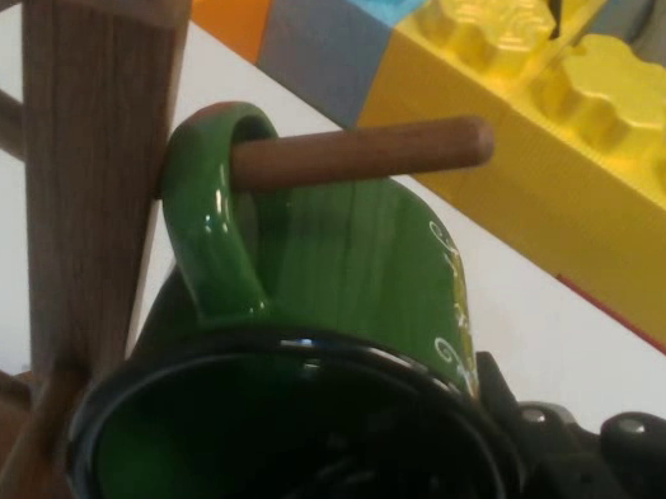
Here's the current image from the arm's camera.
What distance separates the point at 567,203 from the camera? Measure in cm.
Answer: From the viewpoint of this photo, the point at 567,203 is 93.0 cm away.
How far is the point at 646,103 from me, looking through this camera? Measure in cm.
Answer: The point at 646,103 appears at a camera distance of 88.5 cm.
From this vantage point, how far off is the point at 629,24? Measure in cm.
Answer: The camera is separated from the point at 629,24 by 121.8 cm.
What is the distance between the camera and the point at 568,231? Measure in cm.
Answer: The depth of the point at 568,231 is 95.2 cm.
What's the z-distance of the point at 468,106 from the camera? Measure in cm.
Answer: The distance between the lens and the point at 468,106 is 93.0 cm.
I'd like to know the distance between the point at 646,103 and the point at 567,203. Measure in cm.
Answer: The point at 646,103 and the point at 567,203 are 13.9 cm apart.
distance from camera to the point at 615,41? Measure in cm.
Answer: The point at 615,41 sits 95.1 cm from the camera.
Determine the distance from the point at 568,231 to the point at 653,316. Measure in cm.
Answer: The 3D distance between the point at 568,231 and the point at 653,316 comes to 14.9 cm.
